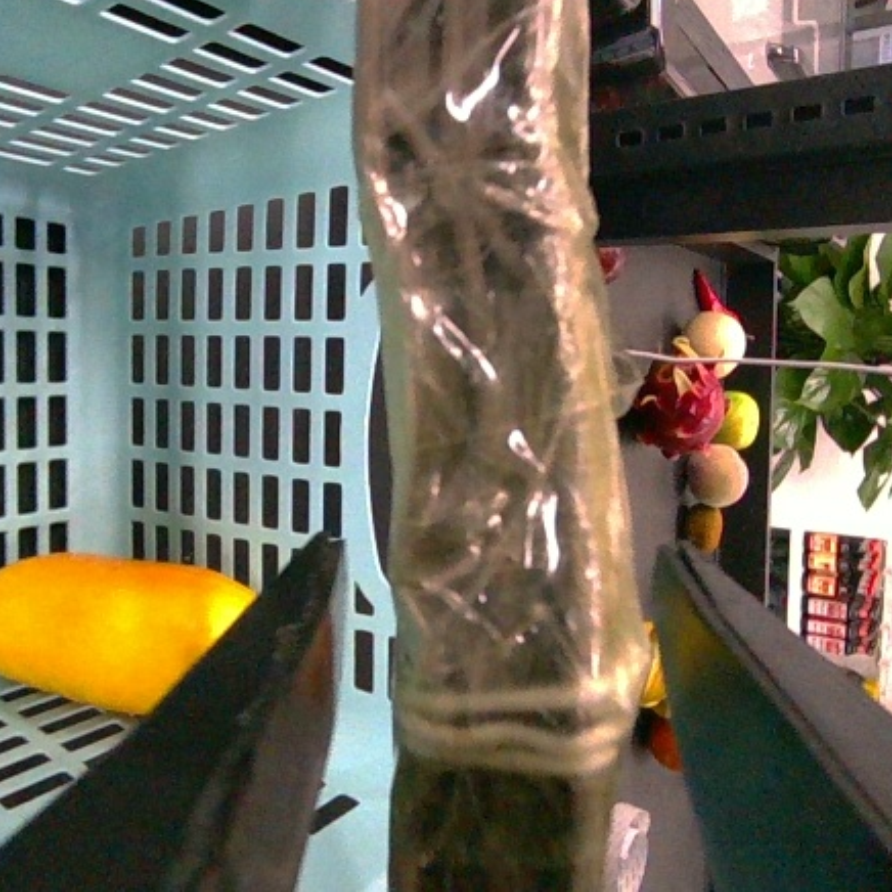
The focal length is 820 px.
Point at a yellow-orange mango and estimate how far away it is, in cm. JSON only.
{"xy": [105, 627], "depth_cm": 30.0}
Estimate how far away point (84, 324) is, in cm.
35.8
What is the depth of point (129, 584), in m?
0.32
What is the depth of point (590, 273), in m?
0.08
